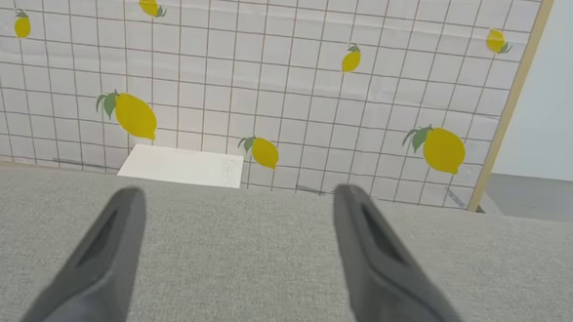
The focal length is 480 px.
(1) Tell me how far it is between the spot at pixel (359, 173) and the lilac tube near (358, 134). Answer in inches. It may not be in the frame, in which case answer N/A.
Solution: N/A
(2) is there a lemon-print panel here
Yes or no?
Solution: yes
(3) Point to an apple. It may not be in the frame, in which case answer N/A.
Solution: N/A
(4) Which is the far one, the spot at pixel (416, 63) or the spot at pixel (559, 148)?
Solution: the spot at pixel (559, 148)
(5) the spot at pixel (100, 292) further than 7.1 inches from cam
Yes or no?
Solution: no
